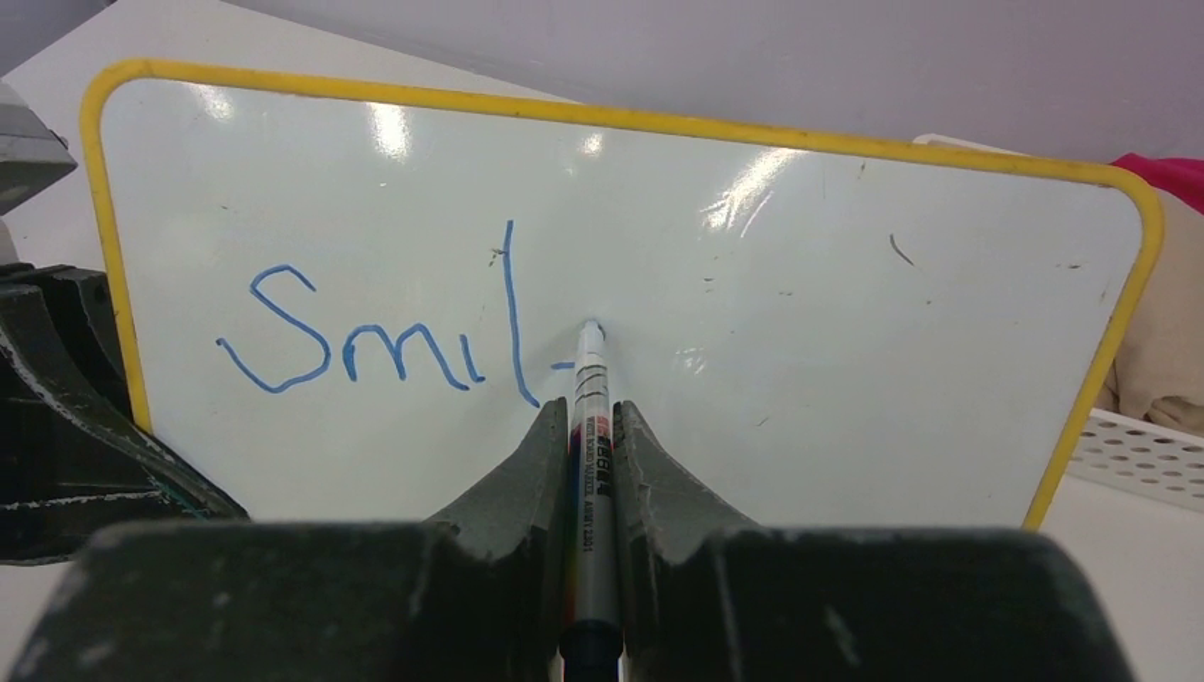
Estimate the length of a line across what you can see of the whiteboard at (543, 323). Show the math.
Real size ≈ 34.5 cm
Edge pixels: (111, 279), (1101, 382)
Size in pixels = √((1101 - 111)² + (382 - 279)²) = 995 px
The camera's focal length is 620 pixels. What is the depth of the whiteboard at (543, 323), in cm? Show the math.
Distance from the camera = focal length × real size / size in pixels = 620 × 34.5 / 995 = 21.5 cm
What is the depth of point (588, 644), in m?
0.08
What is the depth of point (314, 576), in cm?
3.2
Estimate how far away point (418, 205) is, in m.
0.20
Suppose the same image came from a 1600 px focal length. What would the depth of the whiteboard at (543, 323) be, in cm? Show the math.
Distance from the camera = focal length × real size / size in pixels = 1600 × 34.5 / 995 = 55.5 cm
